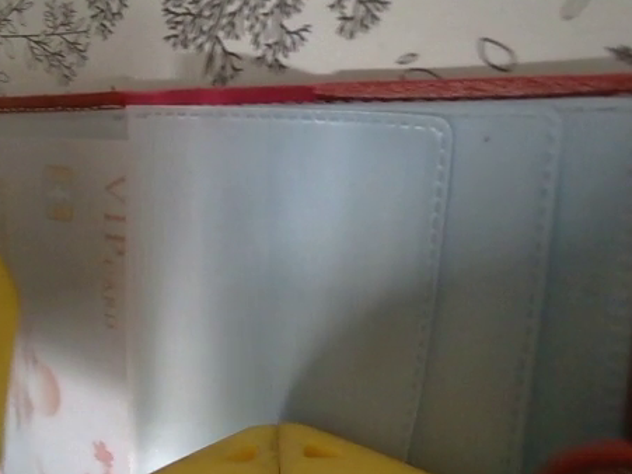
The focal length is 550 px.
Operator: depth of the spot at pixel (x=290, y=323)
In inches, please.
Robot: ~3.6 inches.
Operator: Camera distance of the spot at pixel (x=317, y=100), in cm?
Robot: ~8.6 centimeters.
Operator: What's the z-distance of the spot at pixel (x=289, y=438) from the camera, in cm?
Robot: ~8.2 centimeters.
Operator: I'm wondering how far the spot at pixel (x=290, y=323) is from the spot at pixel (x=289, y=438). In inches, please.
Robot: ~0.7 inches.
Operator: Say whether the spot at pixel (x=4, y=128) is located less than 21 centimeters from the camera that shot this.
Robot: Yes.
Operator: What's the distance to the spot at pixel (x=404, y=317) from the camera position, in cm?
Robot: ~8.1 centimeters.
